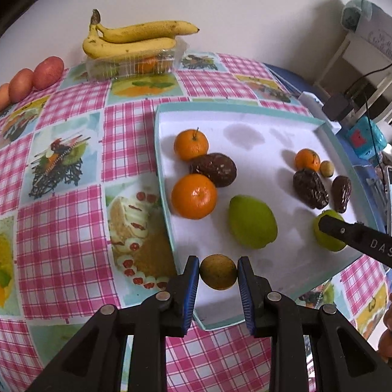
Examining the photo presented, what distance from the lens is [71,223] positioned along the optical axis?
0.152 m

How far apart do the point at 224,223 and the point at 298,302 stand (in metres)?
0.118

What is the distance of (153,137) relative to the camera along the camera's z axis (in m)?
0.213

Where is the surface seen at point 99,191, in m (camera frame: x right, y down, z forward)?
(-0.099, -0.006, 0.171)

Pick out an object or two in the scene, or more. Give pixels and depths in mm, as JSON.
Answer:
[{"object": "small brown-yellow fruit", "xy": [218, 272], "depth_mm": 102}, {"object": "dark fruit", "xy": [213, 169], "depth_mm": 166}, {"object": "tray", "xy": [318, 124], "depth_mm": 264}]

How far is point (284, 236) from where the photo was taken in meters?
0.178

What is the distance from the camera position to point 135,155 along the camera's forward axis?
197mm

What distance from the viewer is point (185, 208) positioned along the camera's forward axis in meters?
0.148

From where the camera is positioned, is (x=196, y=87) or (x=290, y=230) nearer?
(x=290, y=230)

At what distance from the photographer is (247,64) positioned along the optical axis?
374mm

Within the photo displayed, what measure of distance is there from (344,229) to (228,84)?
11.70 inches

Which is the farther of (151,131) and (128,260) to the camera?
(151,131)

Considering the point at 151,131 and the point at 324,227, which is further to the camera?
the point at 151,131

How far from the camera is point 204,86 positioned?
0.894ft

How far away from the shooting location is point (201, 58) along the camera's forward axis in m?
0.350

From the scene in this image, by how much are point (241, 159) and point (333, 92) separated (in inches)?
22.54

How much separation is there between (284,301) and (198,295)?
94 mm

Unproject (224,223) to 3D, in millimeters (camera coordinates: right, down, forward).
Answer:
(27, 26, 174)
